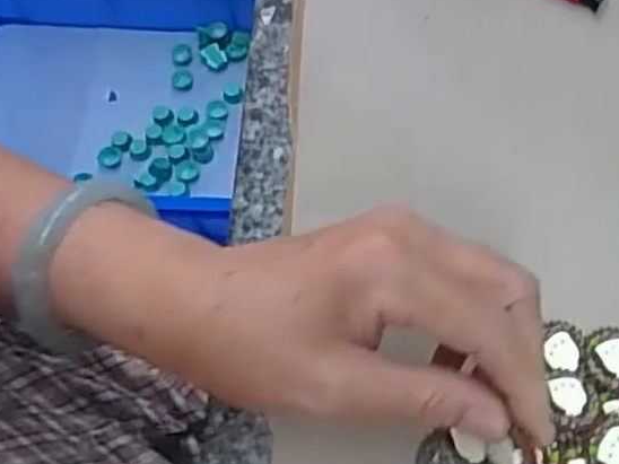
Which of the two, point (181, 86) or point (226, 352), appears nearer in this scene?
point (226, 352)

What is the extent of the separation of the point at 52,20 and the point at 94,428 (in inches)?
43.92

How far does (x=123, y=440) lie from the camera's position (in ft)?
1.24

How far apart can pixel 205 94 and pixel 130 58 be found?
156 mm

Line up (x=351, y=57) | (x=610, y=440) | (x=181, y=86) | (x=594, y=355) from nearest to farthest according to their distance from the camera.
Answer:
1. (x=610, y=440)
2. (x=594, y=355)
3. (x=351, y=57)
4. (x=181, y=86)

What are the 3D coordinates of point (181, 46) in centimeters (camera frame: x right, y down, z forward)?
(-20.8, -31.0, 131.3)

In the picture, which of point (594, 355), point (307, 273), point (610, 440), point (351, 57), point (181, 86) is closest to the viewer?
point (307, 273)

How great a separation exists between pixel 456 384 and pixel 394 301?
0.04m

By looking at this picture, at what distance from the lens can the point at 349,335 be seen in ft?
0.78

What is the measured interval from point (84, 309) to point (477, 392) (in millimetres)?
139

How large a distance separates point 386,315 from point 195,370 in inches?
2.61

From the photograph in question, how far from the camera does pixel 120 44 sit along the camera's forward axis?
134.6cm

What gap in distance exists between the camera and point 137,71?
131.7 centimetres

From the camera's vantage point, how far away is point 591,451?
0.882 feet

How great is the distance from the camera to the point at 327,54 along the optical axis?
384mm

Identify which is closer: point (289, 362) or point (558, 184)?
point (289, 362)

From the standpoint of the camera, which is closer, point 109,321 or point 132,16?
point 109,321

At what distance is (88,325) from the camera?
11.15 inches

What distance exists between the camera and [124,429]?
1.280 feet

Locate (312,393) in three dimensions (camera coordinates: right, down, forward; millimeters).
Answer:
(2, 50, 239)

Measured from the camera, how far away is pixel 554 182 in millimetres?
399

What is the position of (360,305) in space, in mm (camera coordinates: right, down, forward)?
(16, 22, 229)

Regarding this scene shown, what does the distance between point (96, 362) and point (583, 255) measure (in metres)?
0.27
